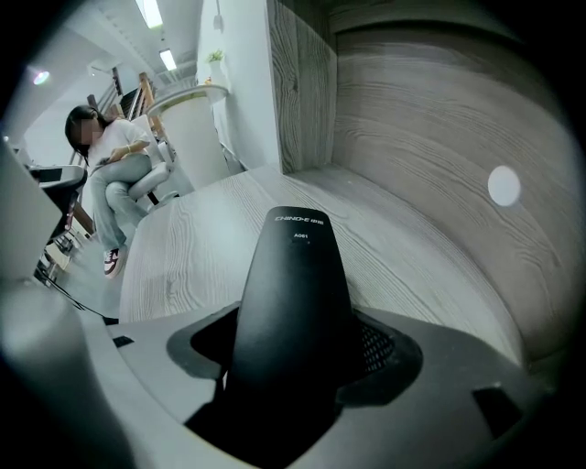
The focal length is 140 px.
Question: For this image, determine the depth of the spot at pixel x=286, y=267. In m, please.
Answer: about 0.089 m

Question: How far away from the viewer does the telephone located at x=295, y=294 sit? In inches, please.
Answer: about 3.1 in

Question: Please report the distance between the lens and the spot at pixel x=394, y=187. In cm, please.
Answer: about 20.7 cm

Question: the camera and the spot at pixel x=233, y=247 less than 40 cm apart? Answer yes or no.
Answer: yes

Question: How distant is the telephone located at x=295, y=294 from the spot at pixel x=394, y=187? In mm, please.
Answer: about 252 mm

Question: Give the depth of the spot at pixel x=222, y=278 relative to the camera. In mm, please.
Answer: about 131 mm

